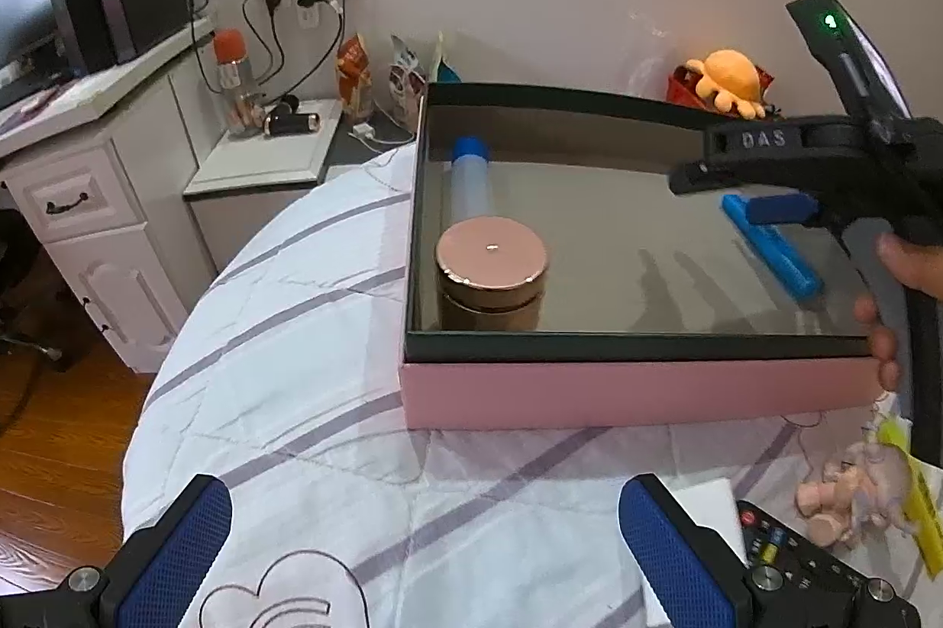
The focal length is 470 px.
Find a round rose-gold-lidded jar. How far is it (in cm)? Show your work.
Location: (489, 259)
Endpoints: (438, 273), (545, 273)
Span in pixels = 545 − 438 = 107 px
True span ≈ 4.1 cm
Distance = focal length × true span ÷ span in pixels = 470 × 4.1 ÷ 107 = 18.0 cm
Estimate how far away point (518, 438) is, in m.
0.188
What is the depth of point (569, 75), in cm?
97.9
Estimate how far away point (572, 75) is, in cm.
97.9
